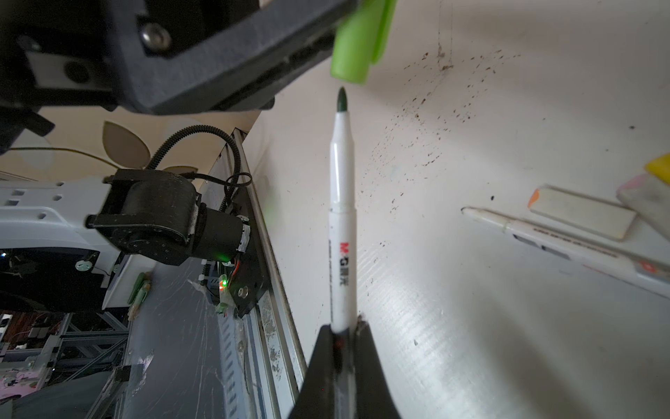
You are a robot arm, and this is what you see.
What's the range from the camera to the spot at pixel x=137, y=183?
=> roughly 25.1 centimetres
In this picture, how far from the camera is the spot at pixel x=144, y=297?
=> roughly 62.3 centimetres
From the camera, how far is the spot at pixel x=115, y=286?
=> roughly 62.7 centimetres
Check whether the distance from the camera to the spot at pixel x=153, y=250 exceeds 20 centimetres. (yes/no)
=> yes
